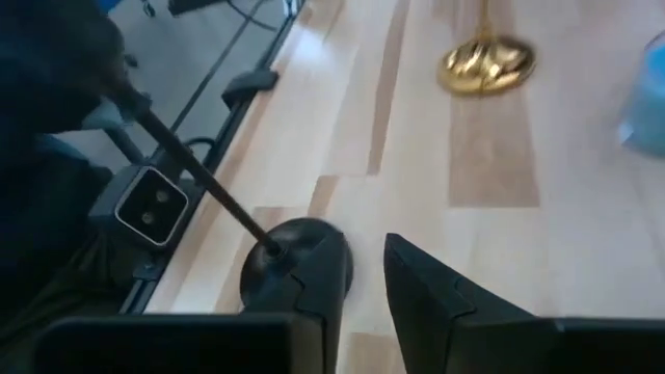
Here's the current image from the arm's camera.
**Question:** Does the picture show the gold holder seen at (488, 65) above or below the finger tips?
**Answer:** above

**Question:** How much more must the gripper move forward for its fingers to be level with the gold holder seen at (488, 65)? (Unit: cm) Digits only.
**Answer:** 15.1

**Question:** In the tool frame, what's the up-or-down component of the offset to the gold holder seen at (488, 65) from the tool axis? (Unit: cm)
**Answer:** up 5.4

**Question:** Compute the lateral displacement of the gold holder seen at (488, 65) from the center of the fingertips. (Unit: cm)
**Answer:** right 9.5

